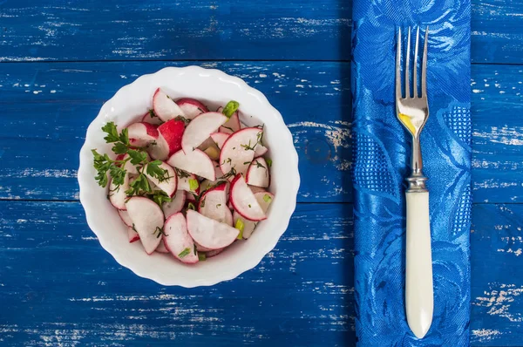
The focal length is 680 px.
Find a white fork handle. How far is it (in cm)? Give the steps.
Location: (419, 265)
Endpoints: (416, 192), (419, 336)
Size in the image = √((419 - 416)² + (336 - 192)²) = 144 px
Physical size ≈ 9.6 cm
Depth = focal length · physical size / size in the image = 680 · 9.6 / 144 = 45.3 cm
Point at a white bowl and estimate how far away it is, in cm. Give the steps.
Location: (213, 98)
Endpoints: (169, 284), (211, 70)
Size in the image = √((211 - 169)² + (284 - 70)²) = 218 px
Physical size ≈ 13.9 cm
Depth = focal length · physical size / size in the image = 680 · 13.9 / 218 = 43.4 cm
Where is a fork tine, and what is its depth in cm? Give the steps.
Location: (398, 65)
Endpoints: (397, 99), (399, 28)
Size in the image = √((399 - 397)² + (99 - 28)²) = 71 px
Physical size ≈ 4.8 cm
Depth = focal length · physical size / size in the image = 680 · 4.8 / 71 = 46.0 cm
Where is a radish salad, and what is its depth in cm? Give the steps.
Location: (187, 177)
Endpoints: (91, 151), (271, 200)
Size in the image = √((271 - 91)² + (200 - 151)²) = 187 px
Physical size ≈ 11.8 cm
Depth = focal length · physical size / size in the image = 680 · 11.8 / 187 = 42.9 cm
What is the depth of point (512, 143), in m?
0.492
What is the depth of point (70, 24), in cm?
49.7
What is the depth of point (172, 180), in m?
0.425
